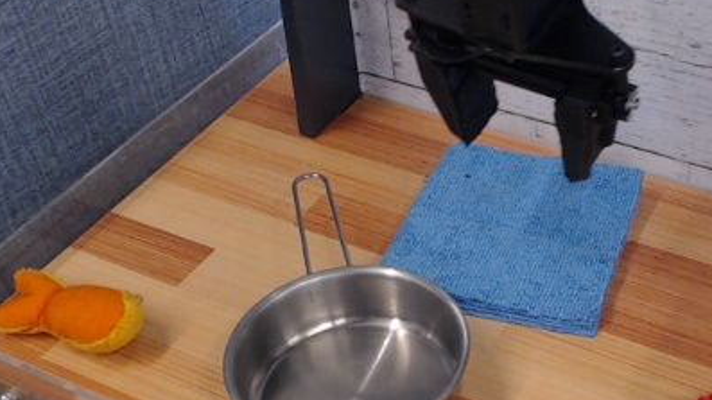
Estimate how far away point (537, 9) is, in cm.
39.2
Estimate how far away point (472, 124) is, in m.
0.464
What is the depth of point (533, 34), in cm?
39.7
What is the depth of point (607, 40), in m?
0.394
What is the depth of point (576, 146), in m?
0.421
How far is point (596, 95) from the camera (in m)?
0.402
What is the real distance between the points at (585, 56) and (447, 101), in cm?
7.6
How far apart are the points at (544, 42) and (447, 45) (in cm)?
5.0
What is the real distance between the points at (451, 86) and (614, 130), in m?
0.068
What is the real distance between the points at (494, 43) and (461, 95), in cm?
4.9
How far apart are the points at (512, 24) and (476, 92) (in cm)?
7.2
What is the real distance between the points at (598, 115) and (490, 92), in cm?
7.4
